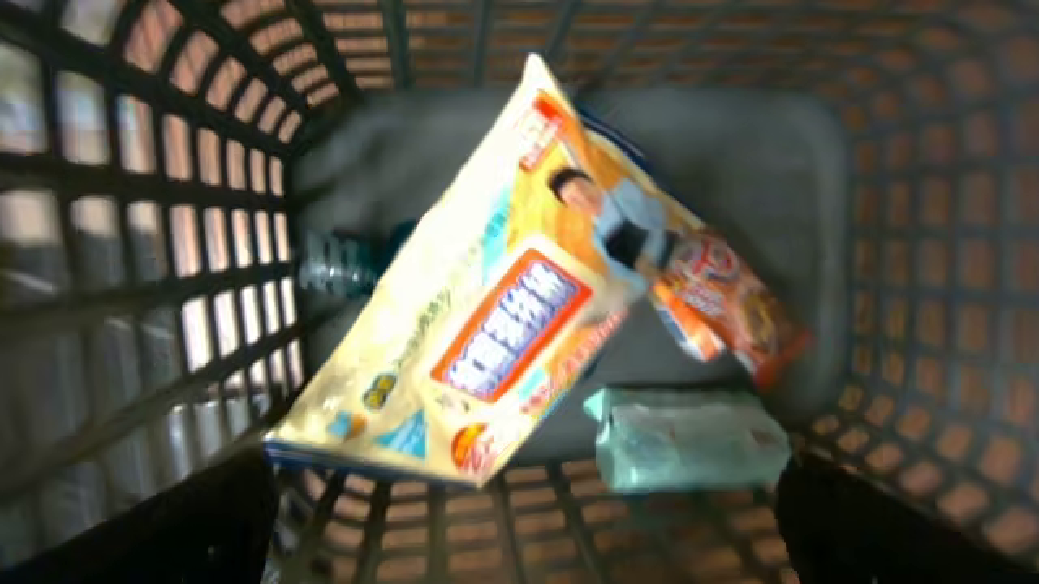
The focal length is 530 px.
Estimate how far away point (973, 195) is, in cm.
27.2
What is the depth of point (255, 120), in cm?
24.7
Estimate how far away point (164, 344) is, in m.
0.190
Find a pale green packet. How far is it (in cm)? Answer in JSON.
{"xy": [684, 440], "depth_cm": 30.0}
